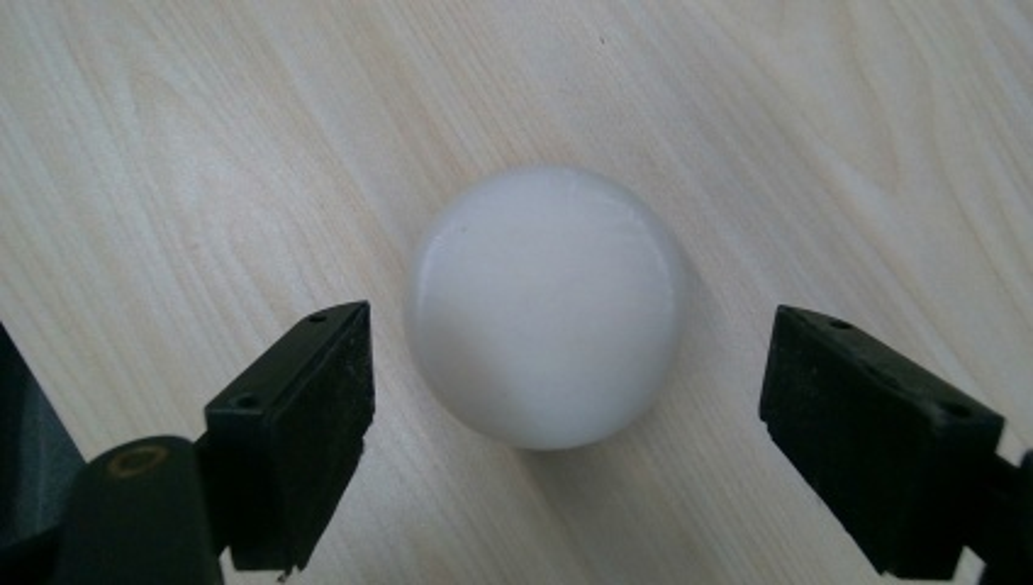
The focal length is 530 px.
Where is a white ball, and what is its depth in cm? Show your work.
Pixel: (546, 308)
Opposite edges: (525, 447), (568, 170)
Apparent span = √((568 − 525)² + (447 − 170)²) = 280 px
Physical span ≈ 6.2 cm
Depth = focal length × physical span / apparent span = 530 × 6.2 / 280 = 11.7 cm
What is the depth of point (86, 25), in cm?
15.0
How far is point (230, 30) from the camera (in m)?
0.151
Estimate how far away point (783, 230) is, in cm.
15.2
